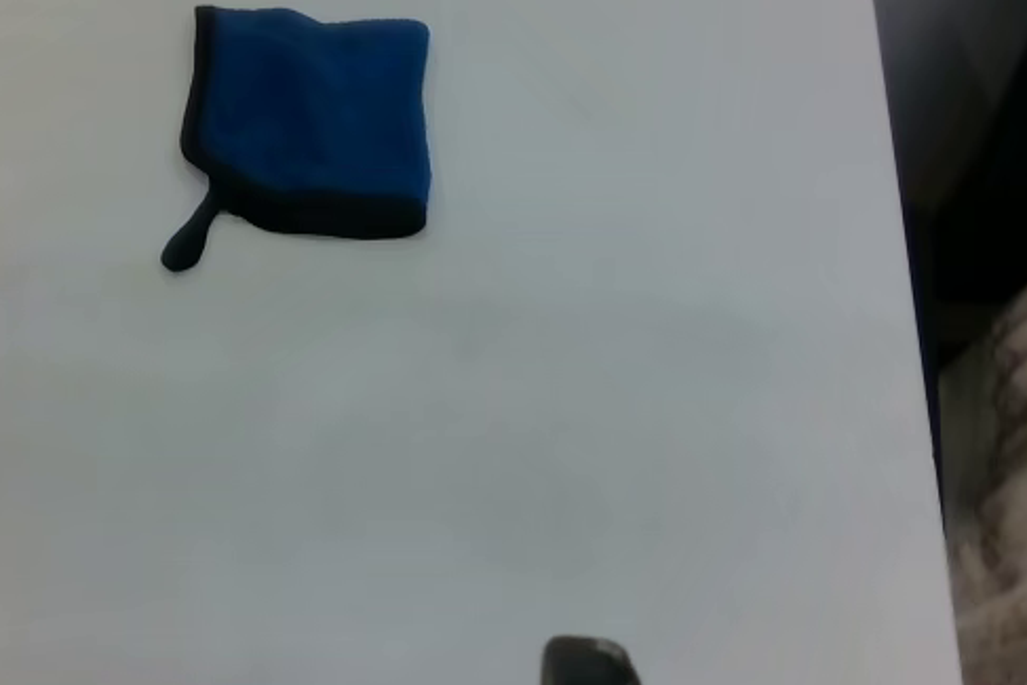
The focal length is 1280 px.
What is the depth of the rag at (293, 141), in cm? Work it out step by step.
Actual size ≈ 11.2 cm
Edges: (179, 138), (426, 145)
Apparent size = √((426 − 179)² + (145 − 138)²) = 247 px
Distance from the camera = focal length × actual size / apparent size = 1280 × 11.2 / 247 = 58.0 cm
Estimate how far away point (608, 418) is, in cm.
52.4
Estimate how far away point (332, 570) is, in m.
0.493
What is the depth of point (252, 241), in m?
0.565
